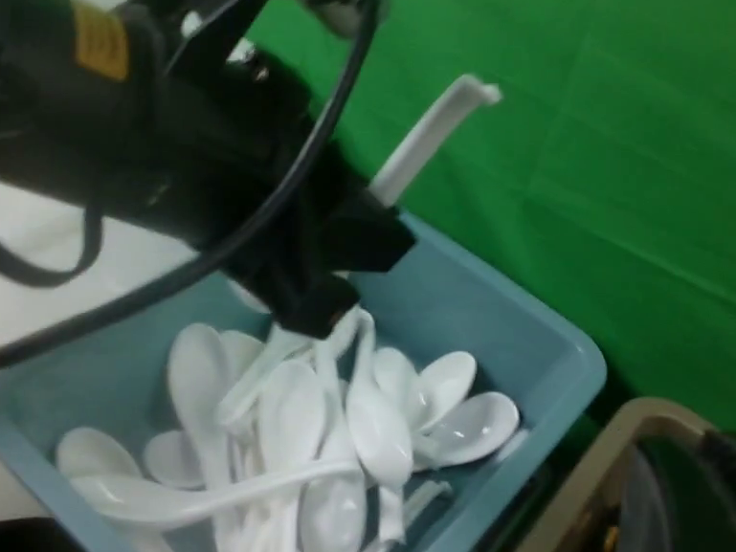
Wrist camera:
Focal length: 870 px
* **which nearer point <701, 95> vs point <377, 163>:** point <701, 95>
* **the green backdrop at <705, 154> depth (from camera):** 0.43 meters
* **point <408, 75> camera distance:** 0.52 meters
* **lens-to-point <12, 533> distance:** 0.45 meters
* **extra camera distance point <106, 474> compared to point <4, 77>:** 0.22 meters
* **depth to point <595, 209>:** 0.48 meters
